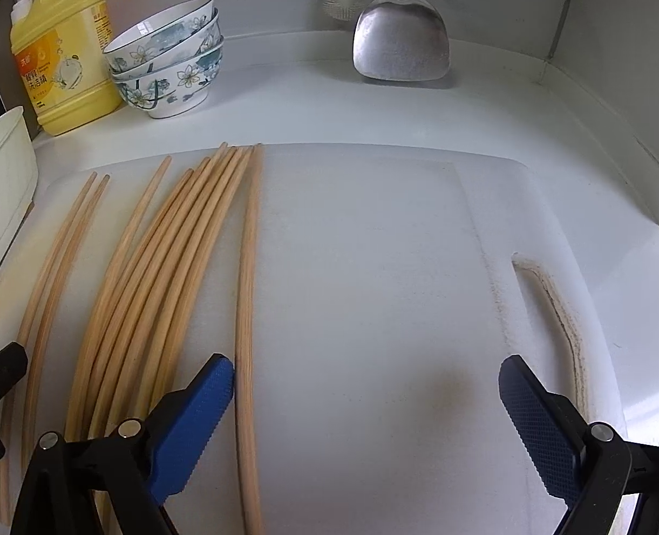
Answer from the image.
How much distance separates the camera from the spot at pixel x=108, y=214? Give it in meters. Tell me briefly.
About 0.179 meters.
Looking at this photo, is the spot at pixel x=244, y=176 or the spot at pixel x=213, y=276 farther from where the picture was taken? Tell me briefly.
Probably the spot at pixel x=244, y=176.
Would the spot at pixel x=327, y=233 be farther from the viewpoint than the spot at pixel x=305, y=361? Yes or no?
yes
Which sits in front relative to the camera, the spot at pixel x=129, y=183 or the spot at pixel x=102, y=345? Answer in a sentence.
Pretty sure it's the spot at pixel x=102, y=345.
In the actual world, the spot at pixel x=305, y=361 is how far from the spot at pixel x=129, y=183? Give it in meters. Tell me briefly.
Roughly 0.175 meters.
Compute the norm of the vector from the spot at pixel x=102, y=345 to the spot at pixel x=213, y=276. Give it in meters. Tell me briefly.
Looks like 0.063 meters.
